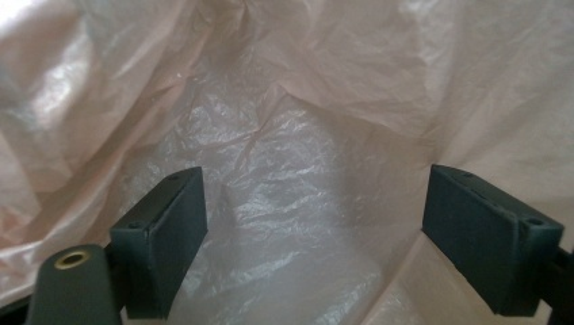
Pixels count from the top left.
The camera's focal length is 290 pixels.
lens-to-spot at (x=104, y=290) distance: 5 cm
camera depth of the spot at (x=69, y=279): 5 cm
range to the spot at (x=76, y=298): 5 cm
